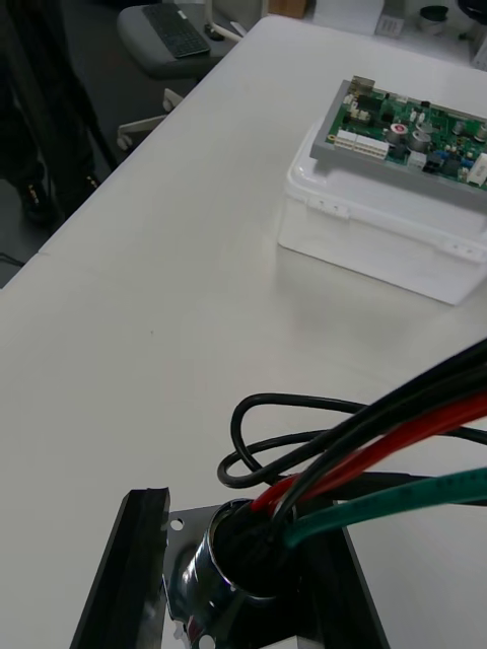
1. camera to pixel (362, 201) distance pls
about 41 cm
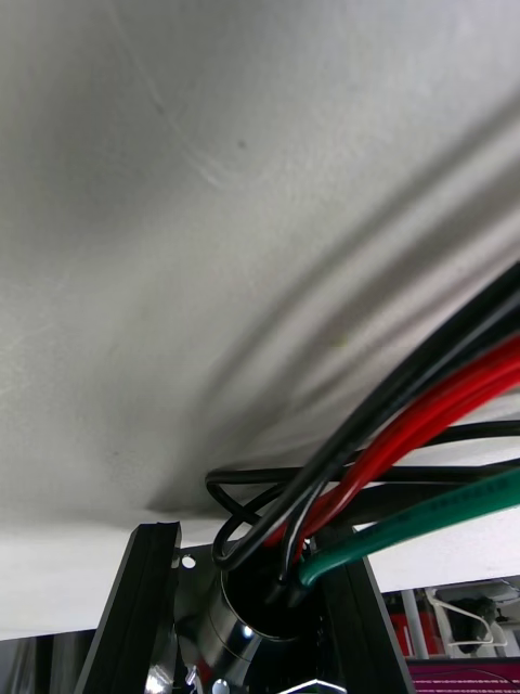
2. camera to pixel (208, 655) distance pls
about 9 cm
